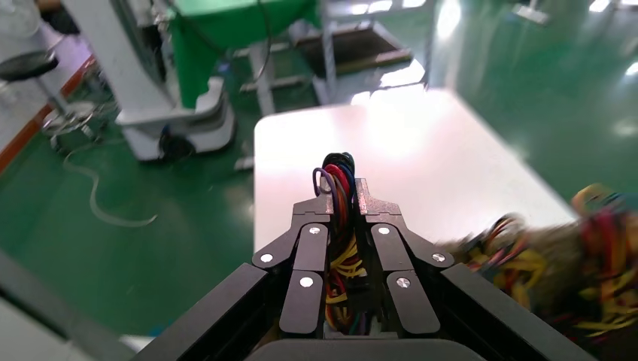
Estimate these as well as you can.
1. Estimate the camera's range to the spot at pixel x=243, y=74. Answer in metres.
The spot at pixel x=243, y=74 sits about 2.865 metres away.
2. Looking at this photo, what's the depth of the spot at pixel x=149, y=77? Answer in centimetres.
Around 162.1 centimetres.
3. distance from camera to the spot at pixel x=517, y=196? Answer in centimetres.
It's 63.4 centimetres away.
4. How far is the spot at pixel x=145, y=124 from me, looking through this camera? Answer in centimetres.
That's 182.8 centimetres.
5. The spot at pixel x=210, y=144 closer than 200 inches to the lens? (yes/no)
Yes
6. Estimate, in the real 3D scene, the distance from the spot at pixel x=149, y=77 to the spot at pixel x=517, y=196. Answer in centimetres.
roughly 167.7 centimetres
